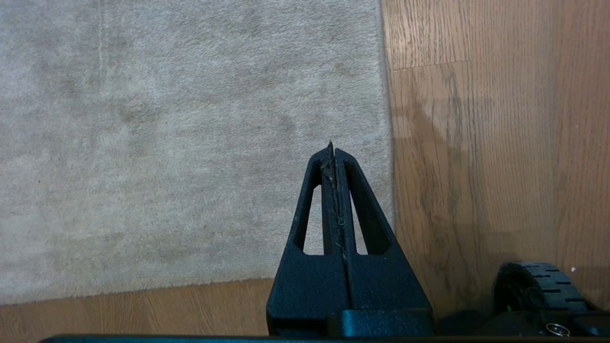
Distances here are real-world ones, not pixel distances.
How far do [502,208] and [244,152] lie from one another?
468mm

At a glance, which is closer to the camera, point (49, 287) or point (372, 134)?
point (372, 134)

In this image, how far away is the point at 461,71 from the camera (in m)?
0.509

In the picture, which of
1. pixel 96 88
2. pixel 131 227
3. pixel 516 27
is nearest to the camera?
pixel 516 27

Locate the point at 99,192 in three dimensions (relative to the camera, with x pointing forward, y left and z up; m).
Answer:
(0.571, 0.381, -0.030)

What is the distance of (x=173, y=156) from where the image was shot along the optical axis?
0.550 metres

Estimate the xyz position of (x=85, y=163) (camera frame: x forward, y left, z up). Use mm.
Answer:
(562, 403, 24)

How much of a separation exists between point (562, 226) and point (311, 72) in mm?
522

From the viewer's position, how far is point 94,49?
20.70 inches

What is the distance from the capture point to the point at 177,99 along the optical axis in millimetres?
533

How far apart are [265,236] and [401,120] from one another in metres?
0.317

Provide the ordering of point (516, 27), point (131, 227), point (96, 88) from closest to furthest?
point (516, 27)
point (96, 88)
point (131, 227)

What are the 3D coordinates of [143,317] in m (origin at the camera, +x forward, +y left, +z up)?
(0.612, 0.322, -0.281)

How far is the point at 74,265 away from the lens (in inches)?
23.67

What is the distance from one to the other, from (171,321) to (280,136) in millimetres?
428

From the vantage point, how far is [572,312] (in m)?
0.389

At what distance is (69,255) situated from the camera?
1.962 ft

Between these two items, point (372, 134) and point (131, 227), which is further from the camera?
point (131, 227)

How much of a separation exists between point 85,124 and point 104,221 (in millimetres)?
183

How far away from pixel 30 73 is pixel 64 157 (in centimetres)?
15.4

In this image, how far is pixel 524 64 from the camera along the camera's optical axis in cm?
50.2

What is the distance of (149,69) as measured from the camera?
1.728 ft
